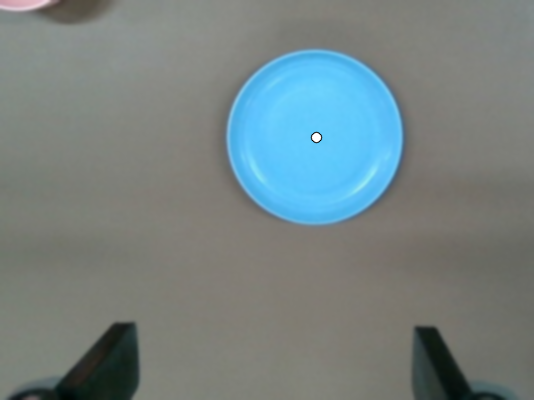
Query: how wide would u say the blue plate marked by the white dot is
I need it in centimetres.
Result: 20.1 centimetres
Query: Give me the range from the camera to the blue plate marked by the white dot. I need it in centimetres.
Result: 54.9 centimetres
